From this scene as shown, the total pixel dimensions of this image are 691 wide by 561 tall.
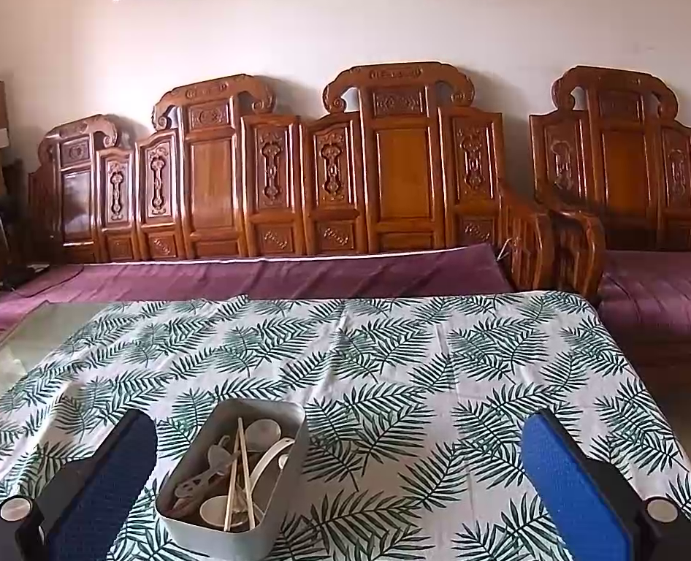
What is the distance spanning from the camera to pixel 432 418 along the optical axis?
57.5 centimetres

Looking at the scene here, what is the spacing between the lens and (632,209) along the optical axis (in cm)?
135.4

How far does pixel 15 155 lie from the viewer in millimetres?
1808

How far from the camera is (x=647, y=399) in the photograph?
0.535 m

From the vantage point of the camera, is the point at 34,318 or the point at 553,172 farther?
the point at 553,172

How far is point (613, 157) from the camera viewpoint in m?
1.343

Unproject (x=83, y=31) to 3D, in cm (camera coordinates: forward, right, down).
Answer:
(154.3, -116.8, -113.1)

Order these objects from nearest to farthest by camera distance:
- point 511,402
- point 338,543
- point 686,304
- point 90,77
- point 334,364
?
point 338,543, point 511,402, point 334,364, point 686,304, point 90,77

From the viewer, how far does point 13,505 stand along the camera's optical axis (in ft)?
0.205

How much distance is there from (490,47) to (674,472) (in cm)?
143.1

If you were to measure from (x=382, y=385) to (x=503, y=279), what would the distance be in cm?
71.4

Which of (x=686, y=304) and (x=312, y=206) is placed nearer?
(x=686, y=304)

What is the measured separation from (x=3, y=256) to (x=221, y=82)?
4.102 feet

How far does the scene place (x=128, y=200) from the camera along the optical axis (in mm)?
1701

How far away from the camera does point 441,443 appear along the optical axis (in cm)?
52.8

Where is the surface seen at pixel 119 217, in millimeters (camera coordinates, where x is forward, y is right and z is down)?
(1718, -951, -271)

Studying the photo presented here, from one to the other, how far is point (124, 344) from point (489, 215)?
3.891 feet

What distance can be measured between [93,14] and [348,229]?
1.510 metres

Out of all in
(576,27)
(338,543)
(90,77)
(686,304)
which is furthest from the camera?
(90,77)

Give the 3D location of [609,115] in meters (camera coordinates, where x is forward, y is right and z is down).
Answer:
(1.319, 0.934, -0.586)

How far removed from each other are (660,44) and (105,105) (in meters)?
2.278

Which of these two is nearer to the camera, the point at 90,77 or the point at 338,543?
the point at 338,543

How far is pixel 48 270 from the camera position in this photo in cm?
171.8
